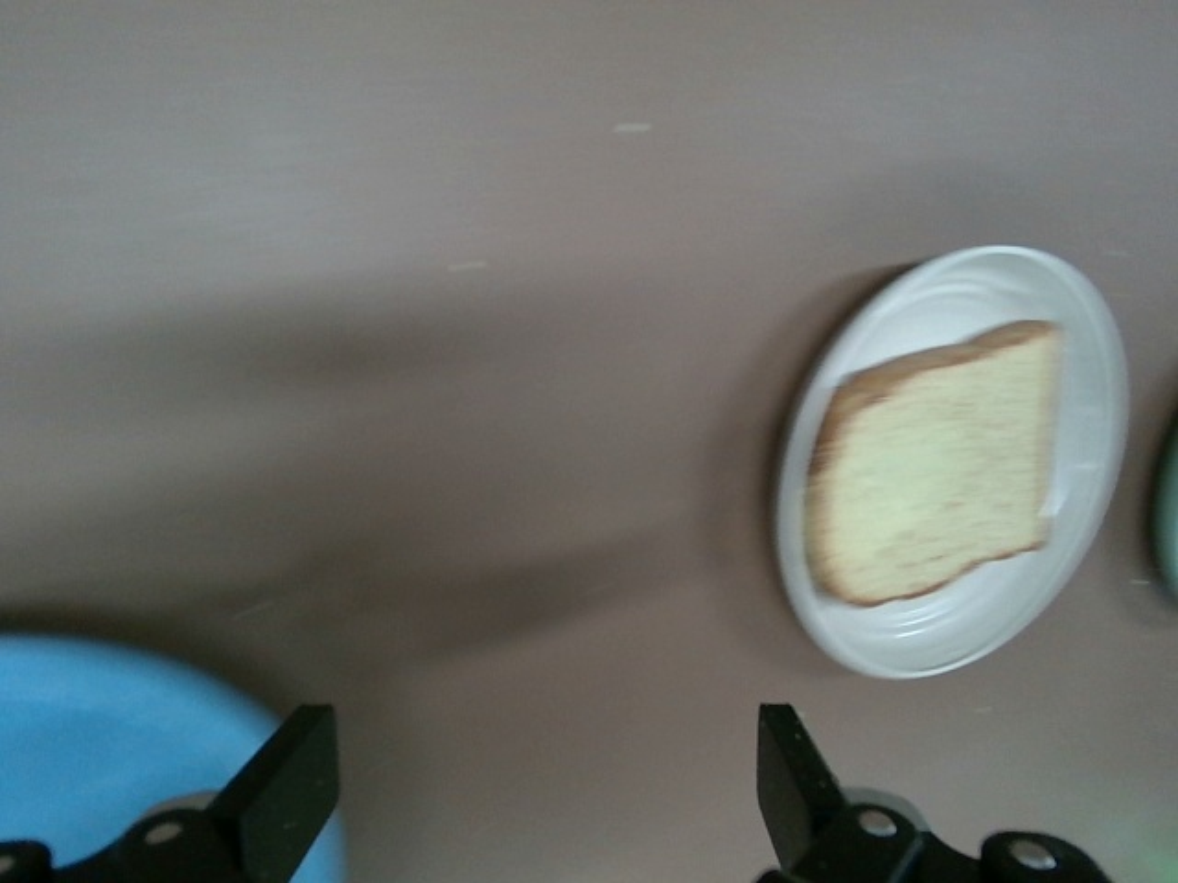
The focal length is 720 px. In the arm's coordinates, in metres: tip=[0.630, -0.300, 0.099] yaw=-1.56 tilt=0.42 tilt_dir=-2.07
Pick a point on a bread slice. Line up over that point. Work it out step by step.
Bread slice: pixel (930, 468)
Spot straight below the gripper: (459, 545)
Offset right in the picture ≈ 0.209 m
Offset up in the picture ≈ 0.004 m
Picture right, in the arm's axes = (cos(yaw), sin(yaw)) = (cos(-1.56), sin(-1.56)) = (0.011, -1.000)
Picture up, in the arm's axes = (-sin(yaw), cos(yaw)) = (1.000, 0.011)
Move = offset right × picture right + offset up × picture up = 0.209 × (0.011, -1.000) + 0.004 × (1.000, 0.011) = (0.006, -0.209) m
Goal = tip + move = (0.630, -0.300) + (0.006, -0.209) = (0.636, -0.509) m
Length of the move = √(0.006² + (-0.209)²) = 0.209 m
Already lined up (within 0.02 m)? 0.209 ≥ 0.02, so no
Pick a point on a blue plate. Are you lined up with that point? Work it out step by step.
Blue plate: pixel (113, 731)
Spot straight below the gripper: (459, 545)
Offset right in the picture ≈ -0.115 m
Offset up in the picture ≈ -0.040 m
Picture right, in the arm's axes = (cos(yaw), sin(yaw)) = (cos(-1.56), sin(-1.56)) = (0.011, -1.000)
Picture up, in the arm's axes = (-sin(yaw), cos(yaw)) = (1.000, 0.011)
Move = offset right × picture right + offset up × picture up = -0.115 × (0.011, -1.000) + (-0.040) × (1.000, 0.011) = (-0.041, 0.115) m
Goal = tip + move = (0.630, -0.300) + (-0.041, 0.115) = (0.589, -0.185) m
Length of the move = √((-0.041)² + 0.115²) = 0.122 m
Lined up (within 0.02 m)? 0.122 ≥ 0.02, so no
